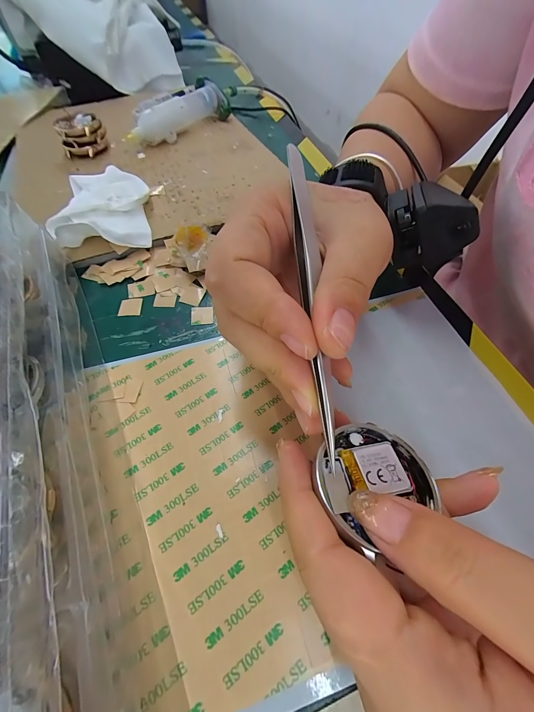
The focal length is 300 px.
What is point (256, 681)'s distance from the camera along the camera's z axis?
109 mm

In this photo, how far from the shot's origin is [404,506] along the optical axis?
8.9 centimetres

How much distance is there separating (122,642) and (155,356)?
5.26 inches

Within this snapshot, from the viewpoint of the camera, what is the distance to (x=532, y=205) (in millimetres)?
149

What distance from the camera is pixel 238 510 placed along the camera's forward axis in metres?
0.140

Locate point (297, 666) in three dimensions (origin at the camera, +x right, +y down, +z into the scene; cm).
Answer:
(1.1, 11.6, 11.1)

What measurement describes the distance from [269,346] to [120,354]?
0.408 ft

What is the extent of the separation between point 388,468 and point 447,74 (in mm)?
264

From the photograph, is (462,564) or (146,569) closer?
(462,564)

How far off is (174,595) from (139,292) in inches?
7.27

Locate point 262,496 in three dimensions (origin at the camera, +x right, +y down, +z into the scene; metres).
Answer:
(-0.002, 0.068, 0.143)

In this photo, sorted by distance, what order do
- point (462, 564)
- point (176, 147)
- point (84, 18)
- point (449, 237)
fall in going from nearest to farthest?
point (462, 564), point (449, 237), point (176, 147), point (84, 18)

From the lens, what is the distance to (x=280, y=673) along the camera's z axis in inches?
4.32

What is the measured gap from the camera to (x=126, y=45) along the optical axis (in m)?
0.404

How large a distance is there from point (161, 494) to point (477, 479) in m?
0.135

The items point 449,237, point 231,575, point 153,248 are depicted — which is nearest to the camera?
point 231,575

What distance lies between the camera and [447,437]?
0.519 ft

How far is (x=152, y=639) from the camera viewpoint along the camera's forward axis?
0.116 meters

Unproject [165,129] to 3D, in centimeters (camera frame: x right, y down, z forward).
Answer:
(-11.1, -24.9, 32.5)

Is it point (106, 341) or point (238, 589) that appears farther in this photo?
point (106, 341)

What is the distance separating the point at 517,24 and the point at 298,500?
10.84 inches

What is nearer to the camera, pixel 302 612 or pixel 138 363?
pixel 302 612

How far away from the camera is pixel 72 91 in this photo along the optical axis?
1.427 feet
